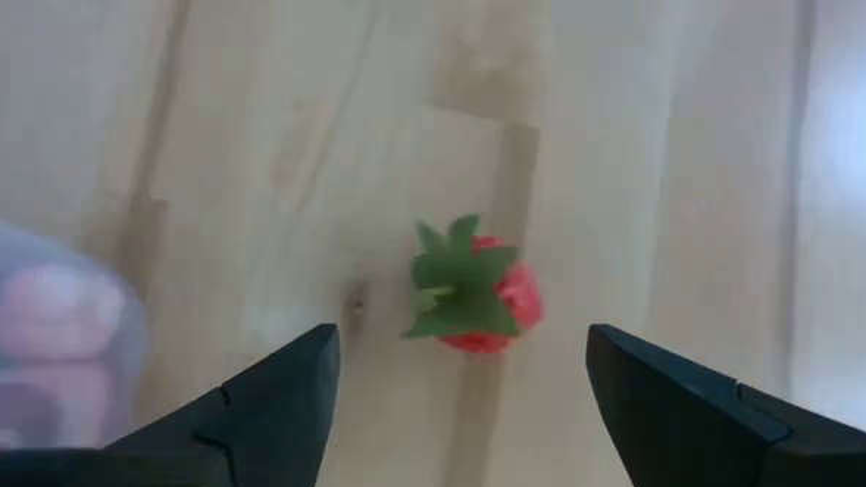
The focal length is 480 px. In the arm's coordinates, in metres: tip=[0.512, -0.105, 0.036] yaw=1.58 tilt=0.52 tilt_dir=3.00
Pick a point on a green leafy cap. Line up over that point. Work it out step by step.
Green leafy cap: at (472, 287)
Where the gripper would land: (465, 342)
Error right in the picture: about 0.002 m
Error up in the picture: about 0.015 m
Picture right, in the arm's axes = (cos(yaw), sin(yaw)) = (cos(1.58), sin(1.58)) = (-0.009, 1.000)
Picture up, in the arm's axes = (-sin(yaw), cos(yaw)) = (-1.000, -0.009)
Move = error right * picture right + error up * picture up = 0.002 * (-0.009, 1.000) + 0.015 * (-1.000, -0.009) = (-0.015, 0.002) m
New position = tip + move = (0.512, -0.105) + (-0.015, 0.002) = (0.497, -0.103) m
Distance to move = sqrt((-0.015)^2 + 0.002^2) = 0.015 m
Lined up before the move (within 0.02 m)? 0.015 < 0.02, so yes
